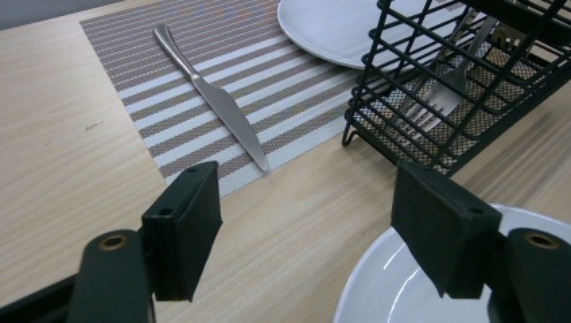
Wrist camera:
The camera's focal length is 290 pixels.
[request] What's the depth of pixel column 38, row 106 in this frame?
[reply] Approximately 0.249 m
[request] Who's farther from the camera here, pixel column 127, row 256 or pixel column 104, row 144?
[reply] Pixel column 104, row 144
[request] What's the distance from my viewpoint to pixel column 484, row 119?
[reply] Approximately 0.235 m
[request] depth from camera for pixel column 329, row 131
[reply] Approximately 0.244 m
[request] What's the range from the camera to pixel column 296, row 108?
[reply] Approximately 0.258 m
